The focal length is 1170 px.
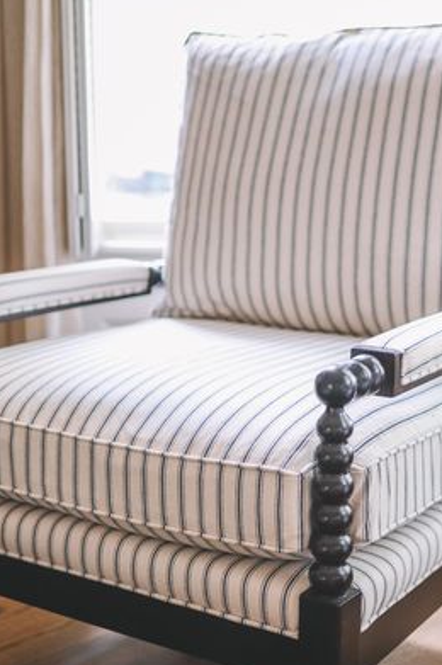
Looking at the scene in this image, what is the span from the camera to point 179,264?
2.12m

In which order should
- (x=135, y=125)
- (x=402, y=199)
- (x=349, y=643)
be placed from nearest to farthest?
(x=349, y=643) < (x=402, y=199) < (x=135, y=125)

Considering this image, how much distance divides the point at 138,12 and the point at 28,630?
1.44 meters

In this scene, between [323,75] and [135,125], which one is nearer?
[323,75]

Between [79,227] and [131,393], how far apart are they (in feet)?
3.64

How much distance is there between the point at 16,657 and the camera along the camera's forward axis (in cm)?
195

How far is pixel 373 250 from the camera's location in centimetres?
189

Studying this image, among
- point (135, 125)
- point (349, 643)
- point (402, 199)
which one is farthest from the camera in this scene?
point (135, 125)

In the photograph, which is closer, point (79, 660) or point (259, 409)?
point (259, 409)

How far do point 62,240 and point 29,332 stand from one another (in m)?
0.22

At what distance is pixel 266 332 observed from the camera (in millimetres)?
1937

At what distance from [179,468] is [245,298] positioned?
0.64 meters

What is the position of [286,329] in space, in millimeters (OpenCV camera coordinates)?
(112, -6, 2001)

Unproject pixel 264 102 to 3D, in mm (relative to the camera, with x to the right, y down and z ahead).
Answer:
(76, -402, 2056)

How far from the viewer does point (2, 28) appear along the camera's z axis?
262 centimetres

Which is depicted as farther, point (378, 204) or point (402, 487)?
point (378, 204)

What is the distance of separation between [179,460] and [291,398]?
0.55 feet

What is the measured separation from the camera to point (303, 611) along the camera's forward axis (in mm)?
1366

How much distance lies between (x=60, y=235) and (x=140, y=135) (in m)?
0.36

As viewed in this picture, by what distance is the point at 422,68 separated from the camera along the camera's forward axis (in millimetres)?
1904

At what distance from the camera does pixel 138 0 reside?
2.73 meters

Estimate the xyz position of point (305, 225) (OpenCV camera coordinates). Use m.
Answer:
(0.14, -0.18, 1.96)

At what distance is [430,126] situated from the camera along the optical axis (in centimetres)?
187
